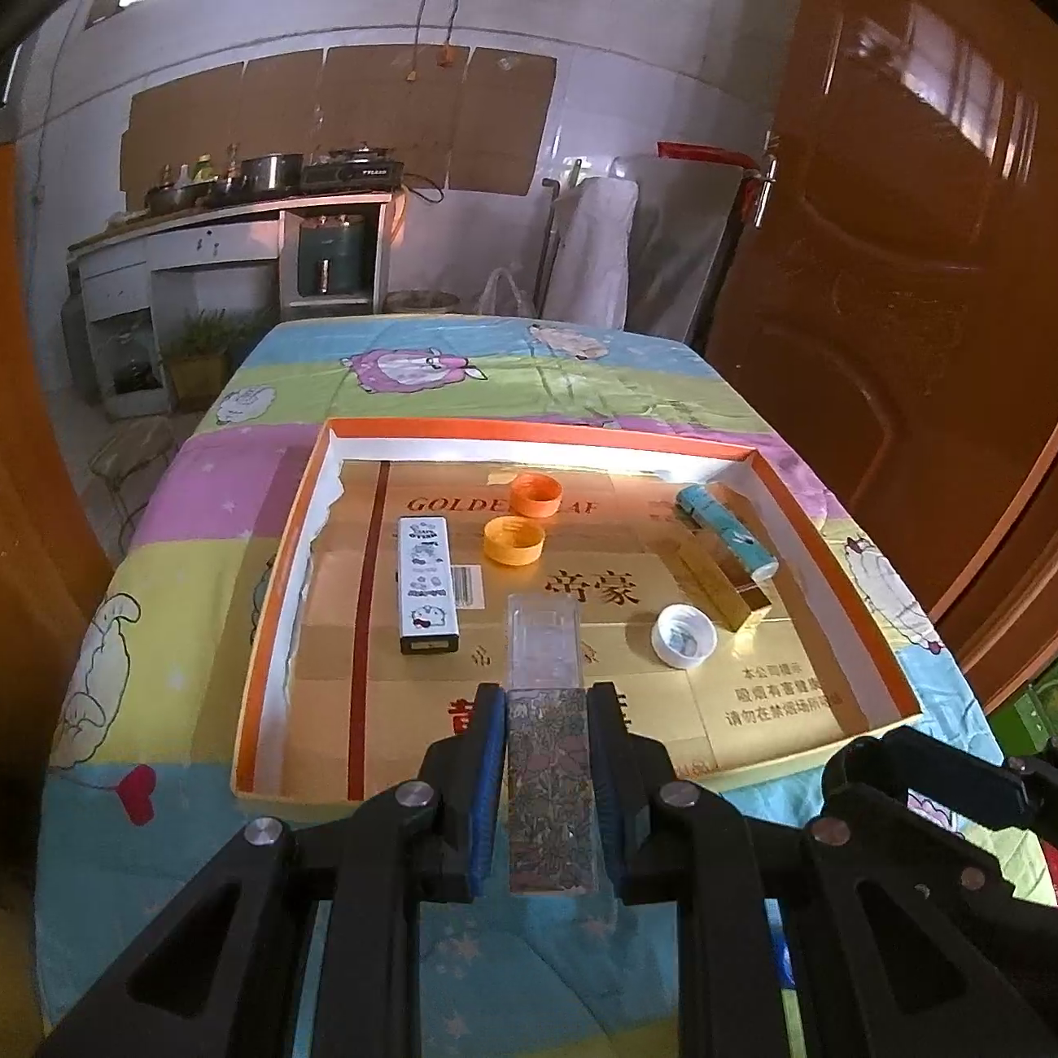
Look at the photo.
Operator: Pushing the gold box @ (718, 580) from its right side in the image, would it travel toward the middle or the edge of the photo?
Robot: The middle
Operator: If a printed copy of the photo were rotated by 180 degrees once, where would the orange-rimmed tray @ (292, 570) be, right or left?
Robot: Right
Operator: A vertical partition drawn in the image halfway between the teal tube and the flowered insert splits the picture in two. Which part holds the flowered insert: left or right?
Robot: Left
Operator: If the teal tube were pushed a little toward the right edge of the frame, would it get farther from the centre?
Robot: Yes
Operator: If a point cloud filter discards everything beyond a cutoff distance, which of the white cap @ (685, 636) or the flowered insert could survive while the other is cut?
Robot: The flowered insert
